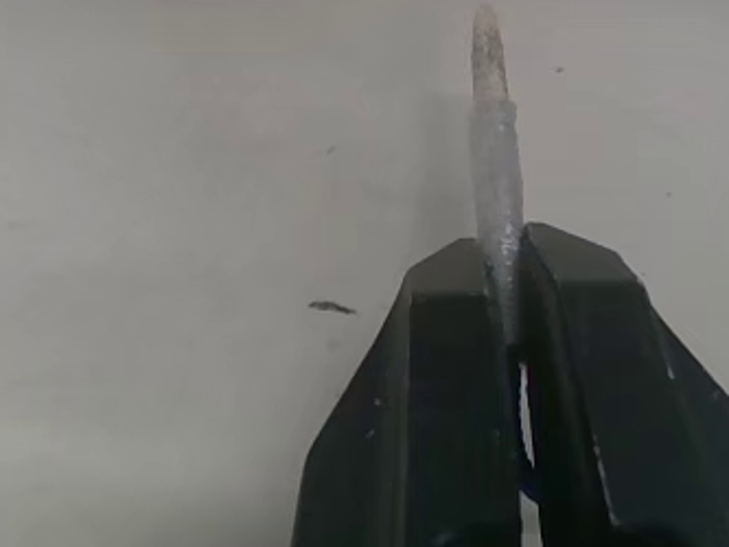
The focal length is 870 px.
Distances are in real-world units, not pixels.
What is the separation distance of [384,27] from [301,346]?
58mm

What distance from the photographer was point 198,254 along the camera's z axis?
0.401 feet

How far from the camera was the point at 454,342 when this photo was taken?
0.238 feet

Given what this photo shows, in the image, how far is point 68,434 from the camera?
111 millimetres

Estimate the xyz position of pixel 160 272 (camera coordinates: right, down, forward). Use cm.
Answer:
(-2.8, 0.0, 12.1)

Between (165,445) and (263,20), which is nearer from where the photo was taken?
(165,445)

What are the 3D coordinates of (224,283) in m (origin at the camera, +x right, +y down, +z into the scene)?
(-0.019, 0.001, 0.120)

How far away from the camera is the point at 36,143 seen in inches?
5.13

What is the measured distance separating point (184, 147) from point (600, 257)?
0.070 metres

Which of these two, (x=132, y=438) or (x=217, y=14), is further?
(x=217, y=14)

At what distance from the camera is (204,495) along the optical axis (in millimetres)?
107

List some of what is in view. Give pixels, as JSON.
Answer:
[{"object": "lace", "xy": [491, 138]}]

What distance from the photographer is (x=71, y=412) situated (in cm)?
11.2

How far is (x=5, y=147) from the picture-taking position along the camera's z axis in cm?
13.0

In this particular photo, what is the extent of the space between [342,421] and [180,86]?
80 millimetres

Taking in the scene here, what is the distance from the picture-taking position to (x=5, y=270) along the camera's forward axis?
121 millimetres

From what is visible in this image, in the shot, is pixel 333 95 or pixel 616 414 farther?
pixel 333 95
